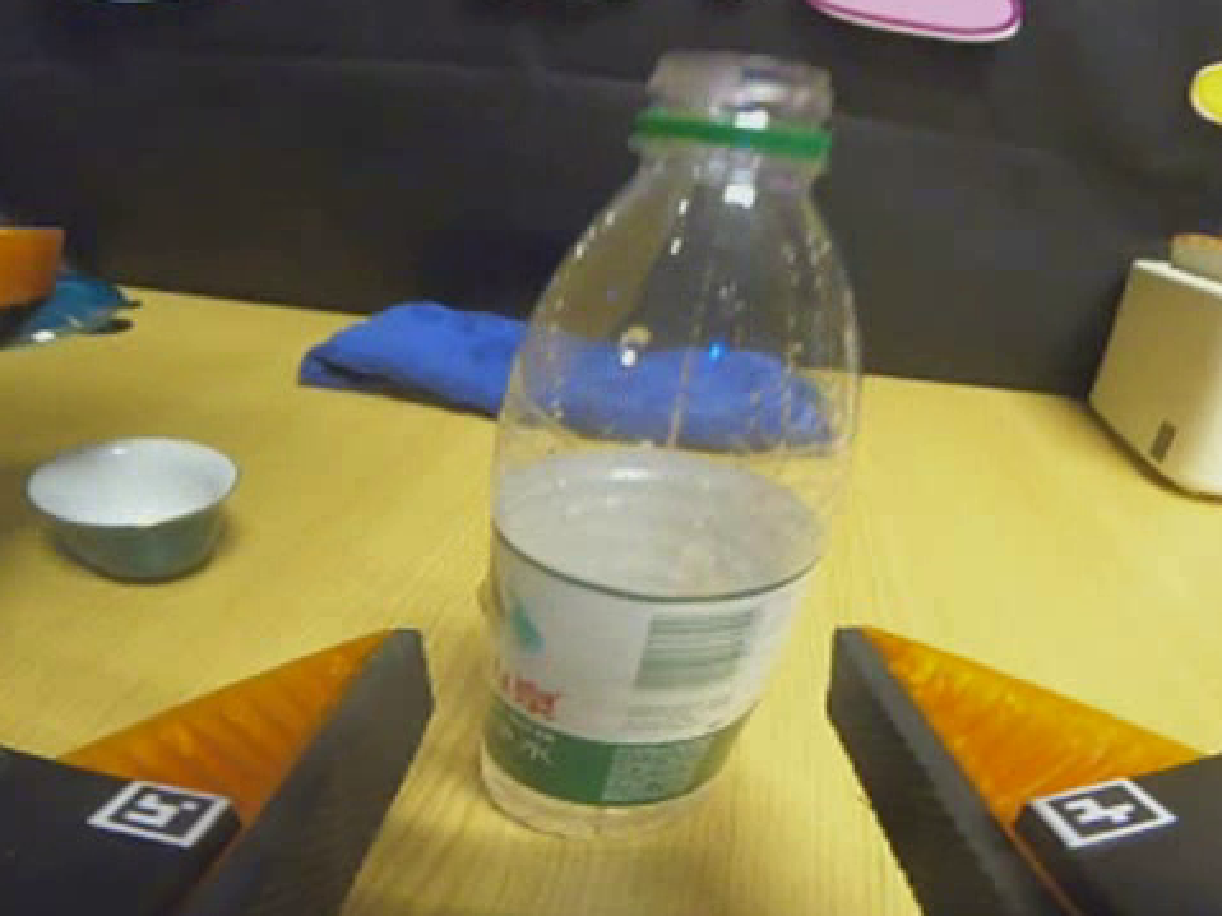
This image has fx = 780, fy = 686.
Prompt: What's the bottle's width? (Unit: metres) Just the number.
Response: 0.064

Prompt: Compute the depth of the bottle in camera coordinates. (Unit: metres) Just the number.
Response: 0.127

